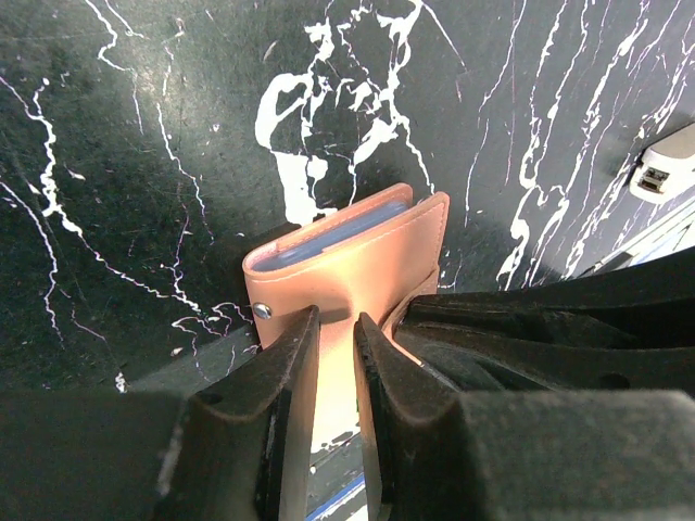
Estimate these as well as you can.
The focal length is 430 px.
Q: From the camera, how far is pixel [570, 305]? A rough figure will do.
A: 13 cm
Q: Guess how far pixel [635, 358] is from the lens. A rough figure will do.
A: 11 cm
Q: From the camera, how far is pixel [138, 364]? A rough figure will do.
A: 13 cm
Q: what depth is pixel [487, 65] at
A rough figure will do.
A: 15 cm
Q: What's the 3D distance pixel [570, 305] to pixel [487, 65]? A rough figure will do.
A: 9 cm
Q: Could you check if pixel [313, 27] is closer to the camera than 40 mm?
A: No
